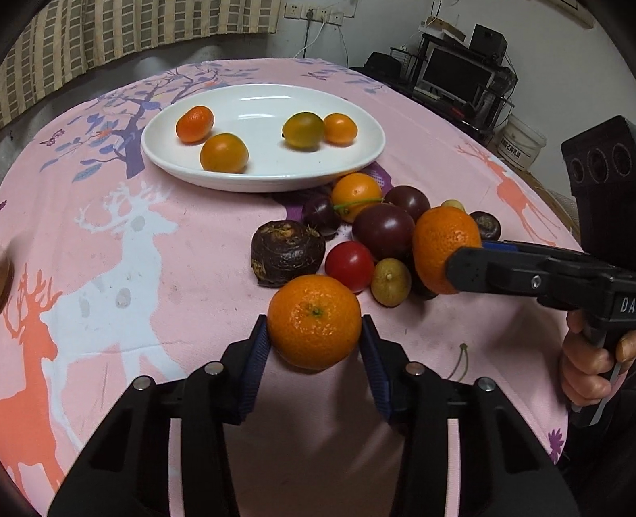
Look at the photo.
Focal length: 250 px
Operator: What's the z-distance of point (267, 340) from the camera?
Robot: around 0.110 m
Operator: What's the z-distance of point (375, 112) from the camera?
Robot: around 0.360 m
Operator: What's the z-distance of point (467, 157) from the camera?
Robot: around 0.321 m
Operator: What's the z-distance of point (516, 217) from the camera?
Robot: around 0.249 m
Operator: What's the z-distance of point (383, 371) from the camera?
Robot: around 0.077 m
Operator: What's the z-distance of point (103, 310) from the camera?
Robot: around 0.108 m
